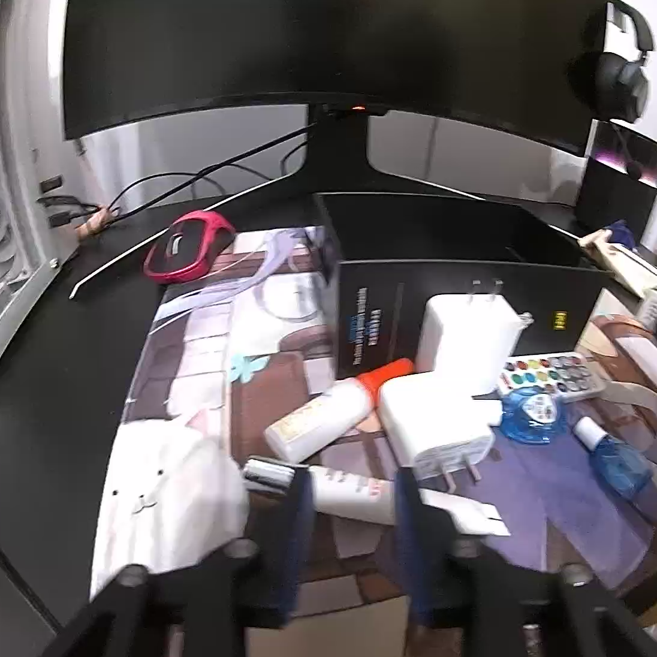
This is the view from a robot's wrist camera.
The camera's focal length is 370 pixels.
1. Give me the width of the white charger seen at (437, 432), please.
A) 19 centimeters
B) 5 centimeters
C) 9 centimeters
B) 5 centimeters
2. Say which is nearer to the lens: the red mouse or the white charger seen at (437, 432).
A) the white charger
B) the red mouse
A) the white charger
